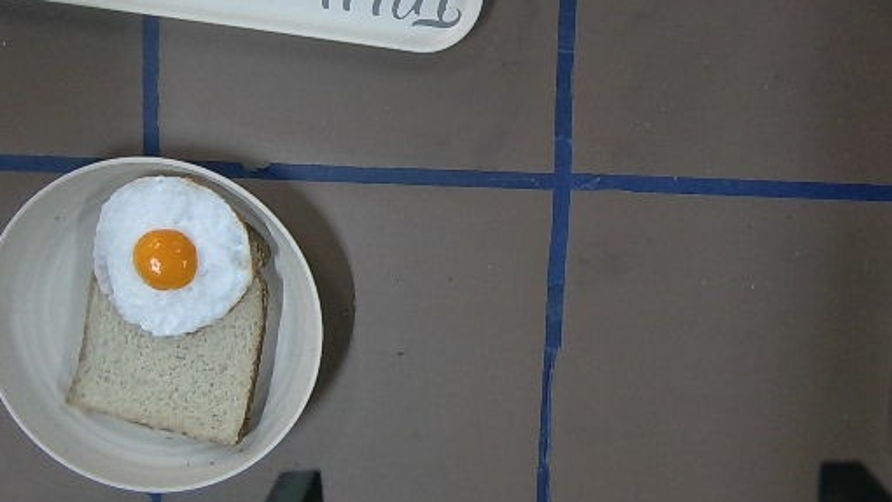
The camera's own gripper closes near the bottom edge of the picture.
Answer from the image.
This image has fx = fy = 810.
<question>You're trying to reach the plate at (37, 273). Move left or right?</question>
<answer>To bring the tool in line with the plate at (37, 273), nudge it left.</answer>
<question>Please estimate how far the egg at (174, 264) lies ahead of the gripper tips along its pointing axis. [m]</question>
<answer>The forward offset of the egg at (174, 264) from the gripper's fingertips along the gripper's axis is 0.300 m.</answer>
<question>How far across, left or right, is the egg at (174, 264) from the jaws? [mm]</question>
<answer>The lateral move that lines the hand up with the egg at (174, 264) is 201 mm left.</answer>
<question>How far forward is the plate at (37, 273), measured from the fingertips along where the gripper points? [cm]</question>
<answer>To be level with the plate at (37, 273), the gripper must still advance 32.0 cm.</answer>
